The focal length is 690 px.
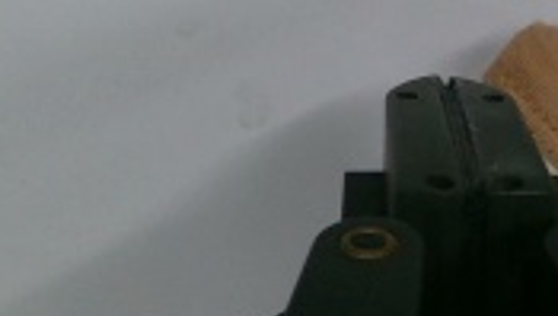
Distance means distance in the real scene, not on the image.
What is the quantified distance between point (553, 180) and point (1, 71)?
0.096 metres

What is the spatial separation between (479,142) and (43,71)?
0.080 m

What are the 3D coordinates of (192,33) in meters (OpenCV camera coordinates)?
(-0.015, -0.023, 0.130)

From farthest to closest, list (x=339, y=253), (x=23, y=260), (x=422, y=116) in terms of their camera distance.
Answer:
(x=23, y=260) → (x=422, y=116) → (x=339, y=253)

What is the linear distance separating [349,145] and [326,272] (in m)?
0.054

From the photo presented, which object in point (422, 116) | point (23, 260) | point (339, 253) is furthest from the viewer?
point (23, 260)

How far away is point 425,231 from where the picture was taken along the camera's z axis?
8.0 cm

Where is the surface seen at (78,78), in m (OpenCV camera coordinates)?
(-0.035, -0.014, 0.129)

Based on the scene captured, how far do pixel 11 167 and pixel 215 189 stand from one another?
34 millimetres

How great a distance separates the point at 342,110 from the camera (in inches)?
4.88

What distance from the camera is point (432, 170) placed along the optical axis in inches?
3.31

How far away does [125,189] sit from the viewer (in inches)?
4.80

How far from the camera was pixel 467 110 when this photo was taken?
3.84 inches

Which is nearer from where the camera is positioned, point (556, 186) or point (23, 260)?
point (556, 186)

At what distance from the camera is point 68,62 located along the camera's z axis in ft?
0.426

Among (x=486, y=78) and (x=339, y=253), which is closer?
(x=339, y=253)

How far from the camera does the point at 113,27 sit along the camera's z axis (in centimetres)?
13.1

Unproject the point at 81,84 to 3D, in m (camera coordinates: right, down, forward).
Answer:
(-0.034, -0.013, 0.128)

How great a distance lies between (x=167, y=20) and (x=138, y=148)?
0.025m

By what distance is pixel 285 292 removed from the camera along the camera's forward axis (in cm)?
11.5

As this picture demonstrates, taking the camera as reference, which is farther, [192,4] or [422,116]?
[192,4]

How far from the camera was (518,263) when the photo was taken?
77 millimetres
